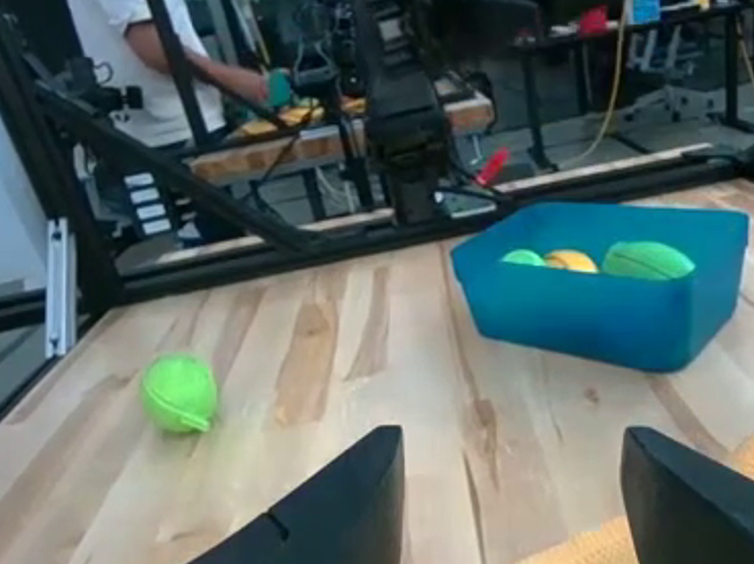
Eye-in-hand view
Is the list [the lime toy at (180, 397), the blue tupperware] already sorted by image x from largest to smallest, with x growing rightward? No.
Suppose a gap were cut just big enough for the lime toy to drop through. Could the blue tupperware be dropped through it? No.
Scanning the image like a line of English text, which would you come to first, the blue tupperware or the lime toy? The lime toy.
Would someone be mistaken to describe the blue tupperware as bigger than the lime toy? No.
